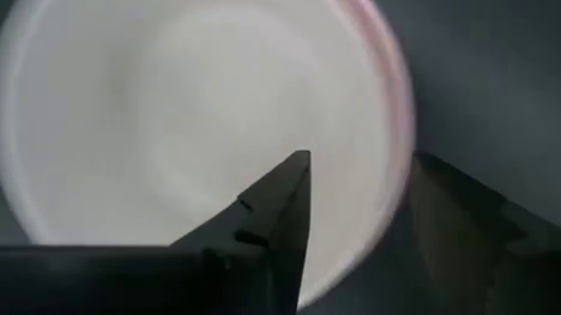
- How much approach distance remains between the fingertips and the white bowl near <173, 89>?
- 0.100 m
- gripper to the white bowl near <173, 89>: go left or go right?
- left
